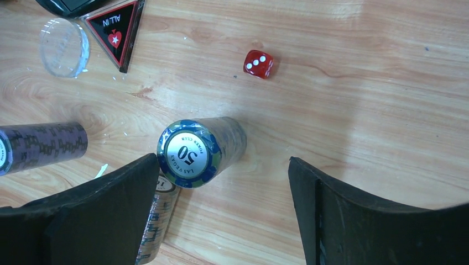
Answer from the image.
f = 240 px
red die visible ... yep
triangular button pixel ... (116, 30)
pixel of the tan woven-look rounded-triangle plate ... not visible
